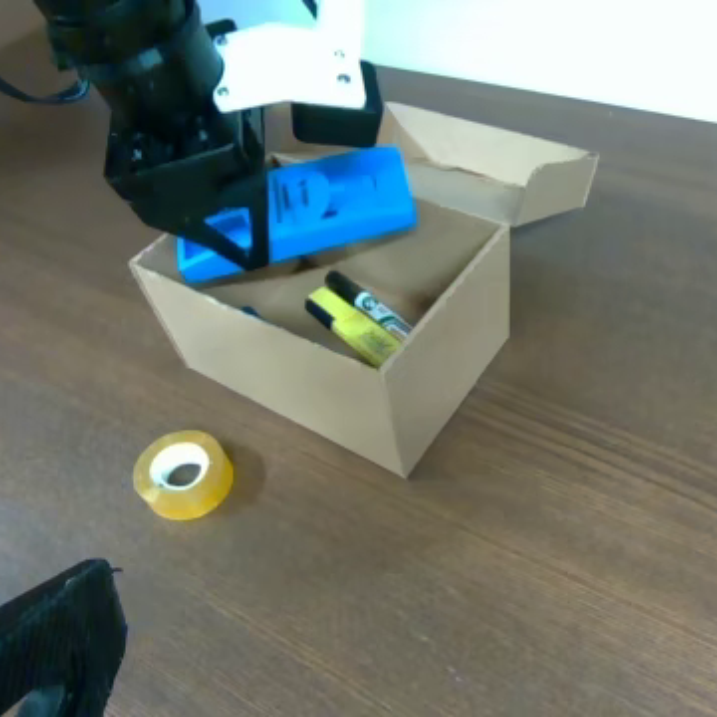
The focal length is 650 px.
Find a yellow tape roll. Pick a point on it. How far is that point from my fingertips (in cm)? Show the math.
Where the fingertips would meet: at (433, 593), depth ≈ 9.5 cm
Yellow tape roll: at (182, 498), depth ≈ 38.1 cm
Forward = object depth - fingertip depth = 38.1 - 9.5 = 28.6 cm
Right of the fingertips ≈ -14.9 cm
Down from the fingertips ≈ 5.0 cm
Straight-line distance = √(forward² + right² + down²) = √(28.6² + (-14.9)² + 5.0²) = 32.6 cm
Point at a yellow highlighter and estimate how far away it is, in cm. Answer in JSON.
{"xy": [353, 327], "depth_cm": 46.7}
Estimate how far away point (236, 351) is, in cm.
40.9
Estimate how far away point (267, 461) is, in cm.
41.3
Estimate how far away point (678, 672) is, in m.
0.31
